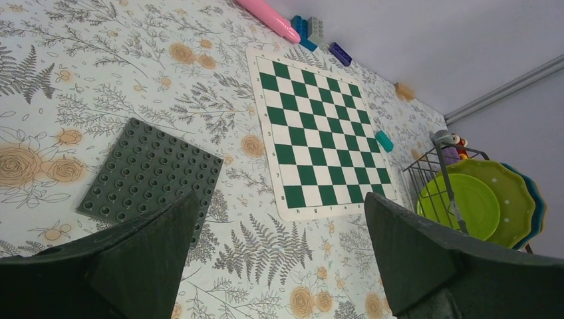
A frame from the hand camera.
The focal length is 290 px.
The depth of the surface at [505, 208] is 54.0 cm.
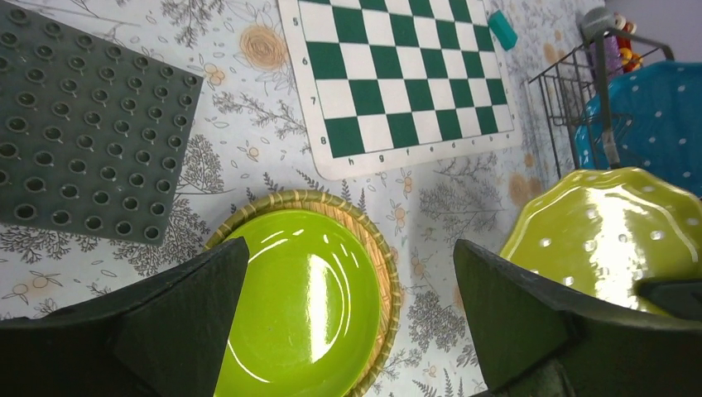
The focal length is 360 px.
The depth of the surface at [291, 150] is 30.4 cm.
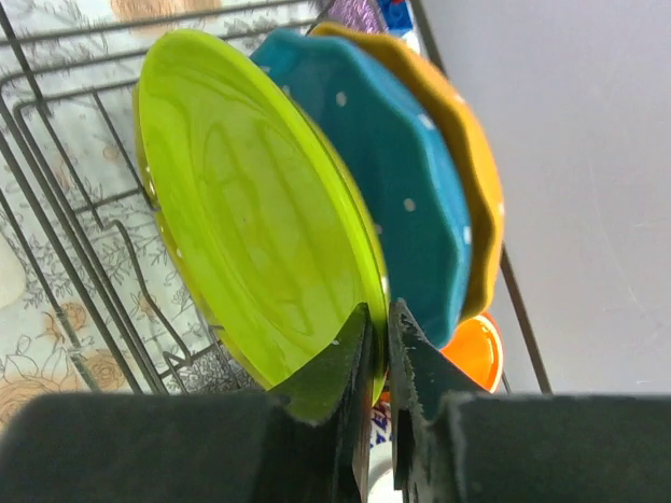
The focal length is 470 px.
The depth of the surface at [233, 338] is 23.4 cm.
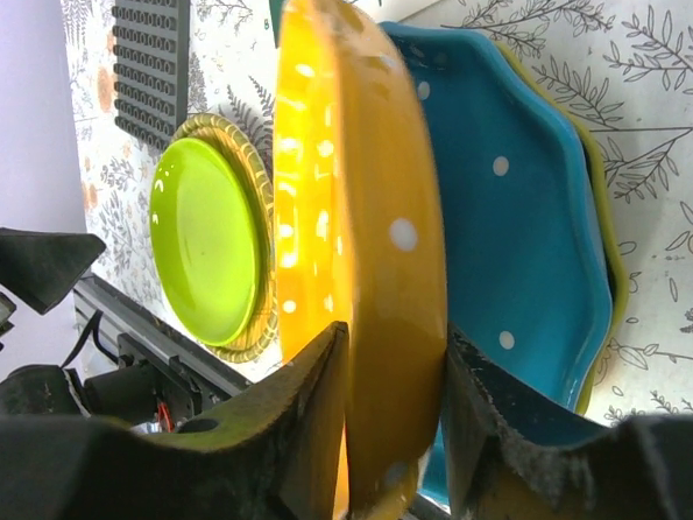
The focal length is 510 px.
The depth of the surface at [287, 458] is 7.7 cm.
